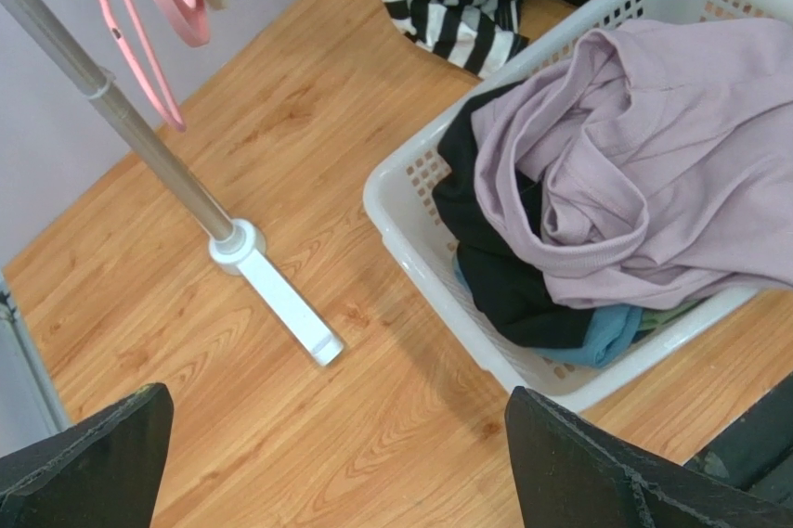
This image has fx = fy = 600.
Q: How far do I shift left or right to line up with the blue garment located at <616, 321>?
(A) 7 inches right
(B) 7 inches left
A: A
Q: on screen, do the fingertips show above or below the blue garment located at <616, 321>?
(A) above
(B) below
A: B
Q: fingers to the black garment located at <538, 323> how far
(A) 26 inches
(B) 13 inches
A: B
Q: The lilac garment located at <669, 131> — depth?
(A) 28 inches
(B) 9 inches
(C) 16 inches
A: C
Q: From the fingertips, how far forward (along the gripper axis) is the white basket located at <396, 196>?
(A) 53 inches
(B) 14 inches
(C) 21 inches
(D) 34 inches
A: B
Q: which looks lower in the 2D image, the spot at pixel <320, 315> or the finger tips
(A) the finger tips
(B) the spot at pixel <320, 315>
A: A
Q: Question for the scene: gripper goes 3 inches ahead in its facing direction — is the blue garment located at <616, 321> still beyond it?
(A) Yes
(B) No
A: A
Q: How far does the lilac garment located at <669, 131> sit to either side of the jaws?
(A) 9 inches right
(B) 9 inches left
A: A
